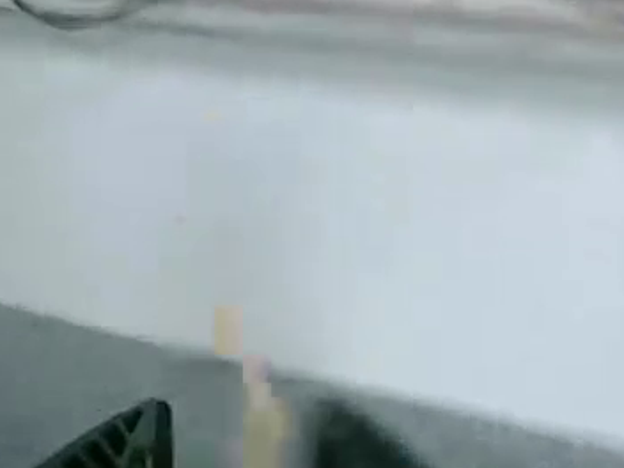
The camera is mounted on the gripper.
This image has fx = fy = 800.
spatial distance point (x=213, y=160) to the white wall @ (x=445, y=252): 5 inches
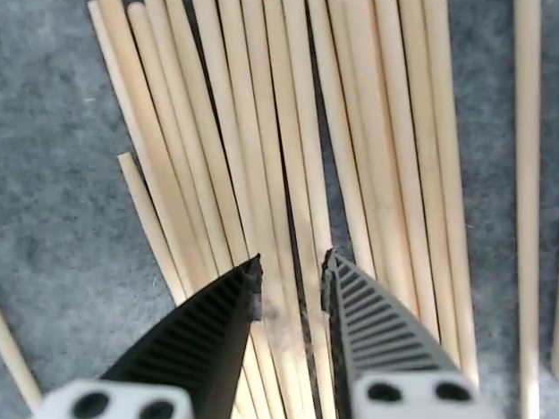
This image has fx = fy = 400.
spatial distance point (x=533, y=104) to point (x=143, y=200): 5 inches
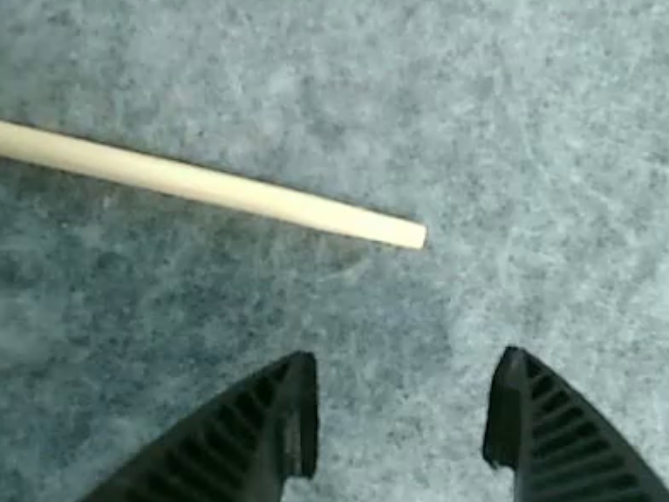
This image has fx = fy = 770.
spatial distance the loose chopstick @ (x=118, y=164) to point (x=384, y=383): 2 inches
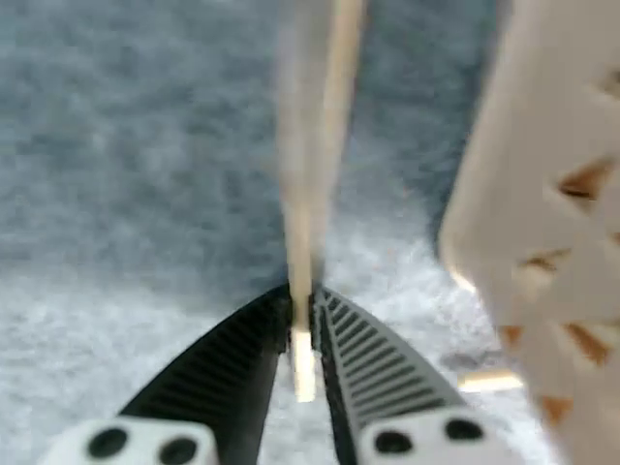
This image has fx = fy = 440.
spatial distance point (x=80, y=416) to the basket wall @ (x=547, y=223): 7 inches
